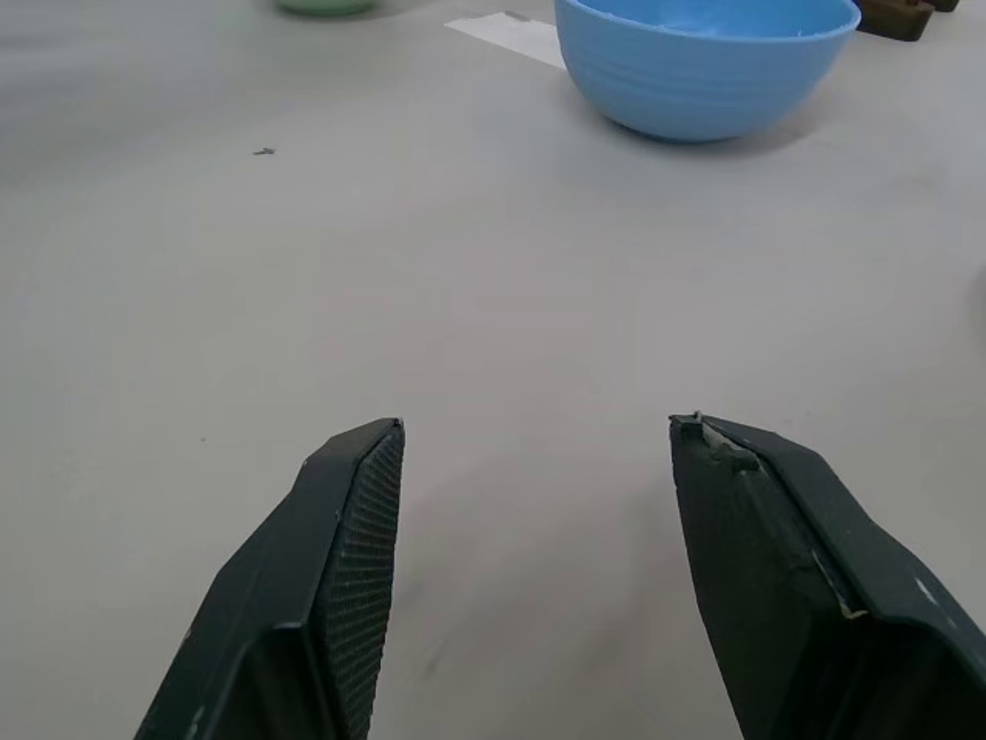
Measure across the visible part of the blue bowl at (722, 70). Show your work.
Actual size ≈ 10.3 cm
Edges: (569, 70), (826, 70)
Size in pixels = 826 - 569 = 257 px
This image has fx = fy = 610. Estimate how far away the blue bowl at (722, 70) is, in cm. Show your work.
Depth = focal length × actual size / size in pixels = 610 × 10.3 / 257 = 24.4 cm
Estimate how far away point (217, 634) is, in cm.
5.8
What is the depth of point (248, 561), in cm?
6.5
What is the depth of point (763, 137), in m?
0.28
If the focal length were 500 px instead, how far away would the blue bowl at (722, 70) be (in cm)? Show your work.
Depth = focal length × actual size / size in pixels = 500 × 10.3 / 257 = 20.0 cm
